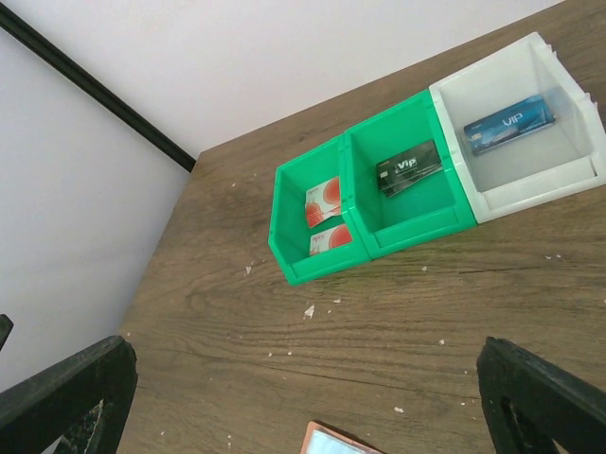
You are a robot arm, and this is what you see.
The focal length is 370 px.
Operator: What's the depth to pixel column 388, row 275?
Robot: 44.2 cm
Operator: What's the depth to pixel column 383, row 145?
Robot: 51.3 cm
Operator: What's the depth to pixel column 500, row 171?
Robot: 42.2 cm
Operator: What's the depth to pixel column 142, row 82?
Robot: 82.3 cm
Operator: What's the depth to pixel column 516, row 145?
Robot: 42.7 cm
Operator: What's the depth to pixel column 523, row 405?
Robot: 7.6 cm
